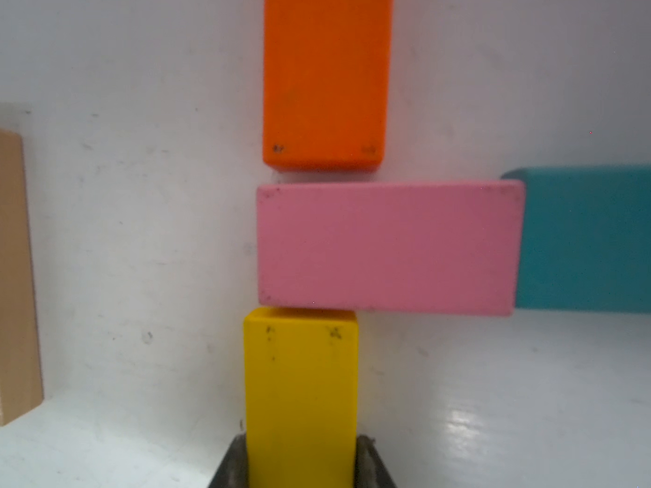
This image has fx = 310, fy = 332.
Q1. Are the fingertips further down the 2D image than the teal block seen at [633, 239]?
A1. yes

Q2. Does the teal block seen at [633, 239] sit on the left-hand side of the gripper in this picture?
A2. no

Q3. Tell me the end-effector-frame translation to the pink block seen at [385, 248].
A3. right 1.6 cm, up 6.0 cm, forward 0.6 cm

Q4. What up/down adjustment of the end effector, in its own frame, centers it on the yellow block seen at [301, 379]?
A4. up 3.0 cm

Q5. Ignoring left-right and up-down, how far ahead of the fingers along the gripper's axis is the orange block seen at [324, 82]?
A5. ~1.9 cm

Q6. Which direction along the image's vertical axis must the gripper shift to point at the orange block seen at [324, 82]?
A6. up

